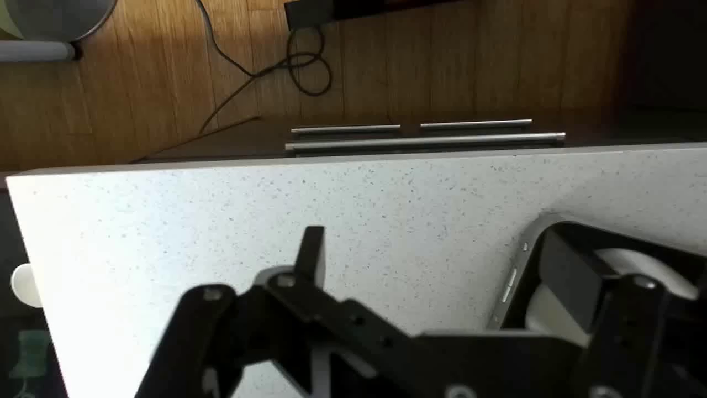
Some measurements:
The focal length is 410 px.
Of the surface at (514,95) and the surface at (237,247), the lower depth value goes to the surface at (237,247).
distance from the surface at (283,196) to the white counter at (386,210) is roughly 10.9 cm
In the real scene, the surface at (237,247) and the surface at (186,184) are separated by 8.4 cm, point to point.
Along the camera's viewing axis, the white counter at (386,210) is 42.5 cm out.
